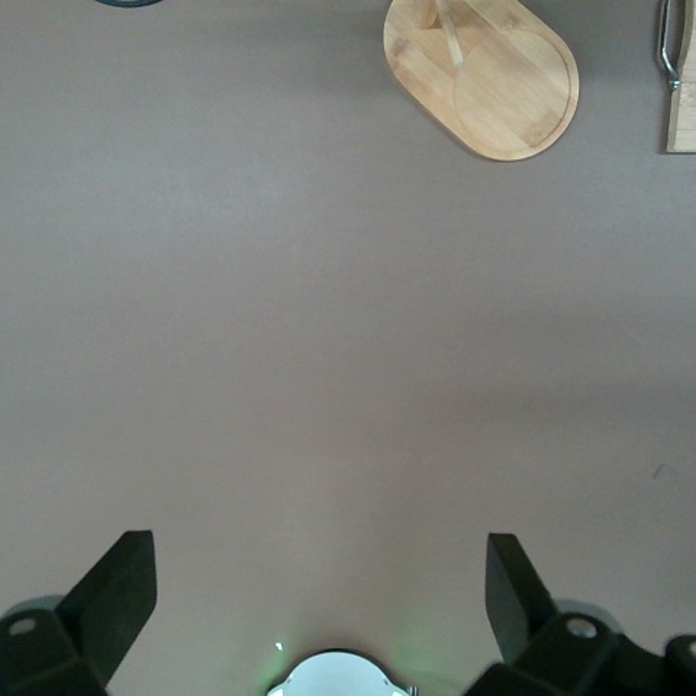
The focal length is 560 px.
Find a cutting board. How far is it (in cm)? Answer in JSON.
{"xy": [506, 102], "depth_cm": 57.9}
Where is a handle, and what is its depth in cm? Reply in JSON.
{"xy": [664, 32], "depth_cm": 56.6}
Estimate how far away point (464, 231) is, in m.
0.615
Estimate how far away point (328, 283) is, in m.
0.631
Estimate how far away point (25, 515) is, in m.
0.700
